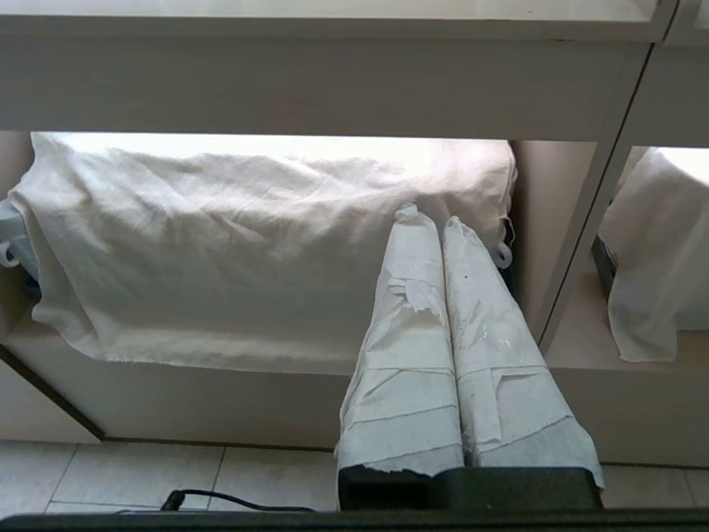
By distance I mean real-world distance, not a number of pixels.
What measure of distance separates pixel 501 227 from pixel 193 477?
0.824m

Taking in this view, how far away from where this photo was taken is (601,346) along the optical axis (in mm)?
700

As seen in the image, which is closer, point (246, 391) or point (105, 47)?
point (105, 47)

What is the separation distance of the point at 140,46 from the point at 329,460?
0.874 metres

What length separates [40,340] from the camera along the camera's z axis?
80.1cm

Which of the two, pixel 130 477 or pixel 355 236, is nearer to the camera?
pixel 355 236

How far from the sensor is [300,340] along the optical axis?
0.736m

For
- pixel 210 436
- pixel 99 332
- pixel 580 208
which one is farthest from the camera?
pixel 210 436

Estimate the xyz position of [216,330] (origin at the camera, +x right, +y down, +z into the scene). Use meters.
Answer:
(-0.210, 0.100, 0.760)

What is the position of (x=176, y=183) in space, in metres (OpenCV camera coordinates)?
(-0.260, -0.121, 0.727)

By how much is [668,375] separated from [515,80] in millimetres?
558

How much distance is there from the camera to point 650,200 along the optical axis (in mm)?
630

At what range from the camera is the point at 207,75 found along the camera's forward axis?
15.50 inches

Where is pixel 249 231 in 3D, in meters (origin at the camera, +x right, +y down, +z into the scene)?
(-0.146, -0.049, 0.695)

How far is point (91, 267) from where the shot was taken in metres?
0.755

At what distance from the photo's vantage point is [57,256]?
751 millimetres

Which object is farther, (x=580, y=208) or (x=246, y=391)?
(x=246, y=391)

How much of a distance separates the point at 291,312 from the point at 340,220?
169 mm

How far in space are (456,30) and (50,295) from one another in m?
0.735

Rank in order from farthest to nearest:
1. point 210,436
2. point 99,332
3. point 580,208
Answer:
point 210,436
point 99,332
point 580,208

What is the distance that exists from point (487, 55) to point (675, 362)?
58.8 cm

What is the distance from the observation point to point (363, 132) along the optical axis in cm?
41.9

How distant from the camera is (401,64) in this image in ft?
1.197
